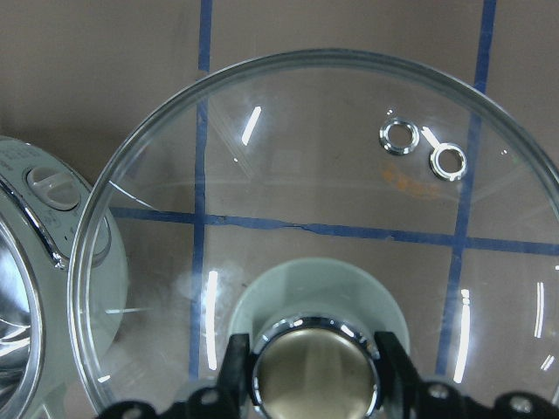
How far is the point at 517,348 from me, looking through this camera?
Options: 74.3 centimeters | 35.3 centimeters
35.3 centimeters
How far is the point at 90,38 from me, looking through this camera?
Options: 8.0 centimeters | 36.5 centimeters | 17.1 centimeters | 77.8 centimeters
36.5 centimeters
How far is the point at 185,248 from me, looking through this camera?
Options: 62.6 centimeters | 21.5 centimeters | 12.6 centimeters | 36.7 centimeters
36.7 centimeters
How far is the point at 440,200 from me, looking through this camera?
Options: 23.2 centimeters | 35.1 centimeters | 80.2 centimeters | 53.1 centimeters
35.1 centimeters
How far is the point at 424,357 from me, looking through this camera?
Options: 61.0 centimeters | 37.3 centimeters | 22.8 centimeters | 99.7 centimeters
37.3 centimeters
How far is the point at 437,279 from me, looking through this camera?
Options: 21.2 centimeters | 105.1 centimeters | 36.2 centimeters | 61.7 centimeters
36.2 centimeters
